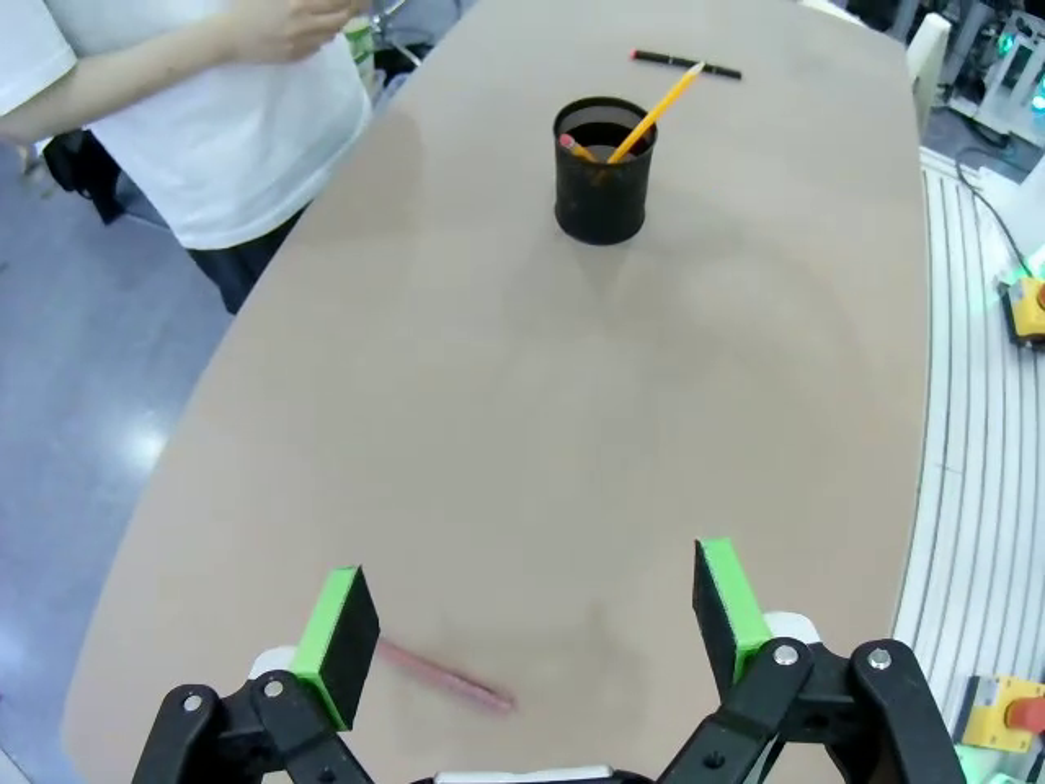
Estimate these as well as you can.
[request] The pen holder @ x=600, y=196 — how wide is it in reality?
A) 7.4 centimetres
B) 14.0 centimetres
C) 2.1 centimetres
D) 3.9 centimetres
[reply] A
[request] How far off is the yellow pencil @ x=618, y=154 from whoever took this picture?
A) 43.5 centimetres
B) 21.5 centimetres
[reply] A
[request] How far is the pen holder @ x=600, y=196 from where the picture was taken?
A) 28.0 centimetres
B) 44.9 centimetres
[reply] B
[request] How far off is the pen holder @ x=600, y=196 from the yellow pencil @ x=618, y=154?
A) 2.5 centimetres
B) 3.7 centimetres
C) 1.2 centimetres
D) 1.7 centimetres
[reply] B
